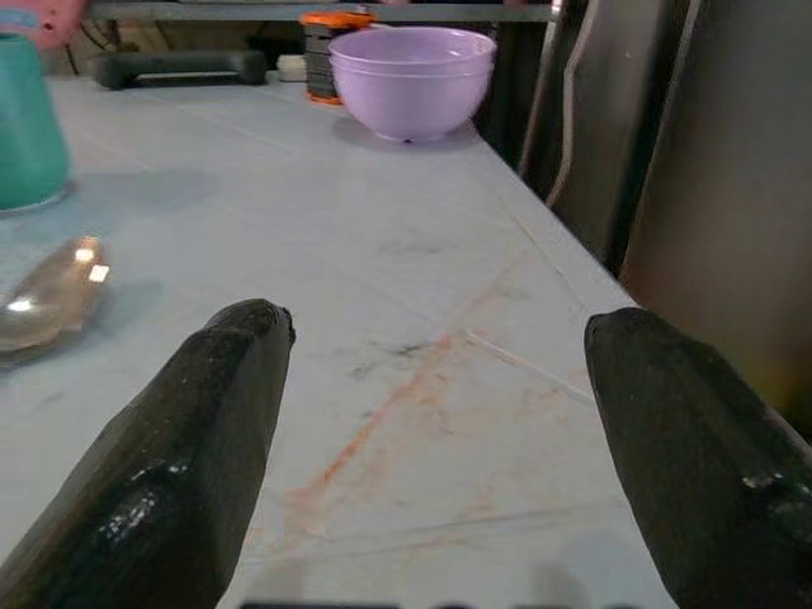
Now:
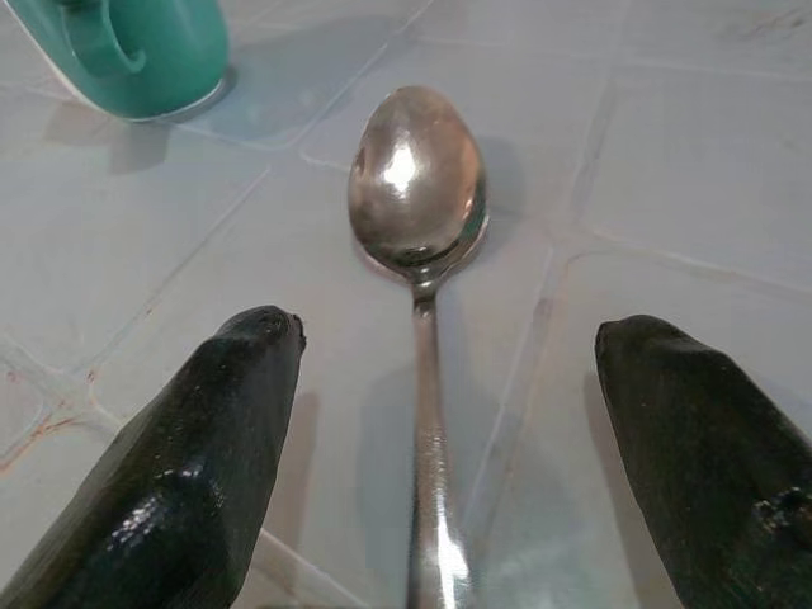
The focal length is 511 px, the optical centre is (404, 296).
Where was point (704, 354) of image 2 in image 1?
on the gripper
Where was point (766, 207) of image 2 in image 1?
hidden
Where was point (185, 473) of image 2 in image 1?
on the gripper
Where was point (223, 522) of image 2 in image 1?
on the gripper
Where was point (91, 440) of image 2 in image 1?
out of view
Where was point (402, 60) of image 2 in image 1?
[190, 206]
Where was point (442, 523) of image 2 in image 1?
out of view
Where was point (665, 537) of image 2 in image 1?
on the gripper
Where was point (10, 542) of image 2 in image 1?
out of view
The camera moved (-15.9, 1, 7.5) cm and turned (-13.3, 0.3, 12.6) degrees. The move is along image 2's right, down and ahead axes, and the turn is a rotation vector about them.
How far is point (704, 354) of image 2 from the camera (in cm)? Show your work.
Same point in image 1: it moves with the camera, so can't triangulate
Depth ~ 7.6 cm
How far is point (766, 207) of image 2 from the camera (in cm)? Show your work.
Same point in image 1: hidden, so can't triangulate
Depth ~ 14.1 cm
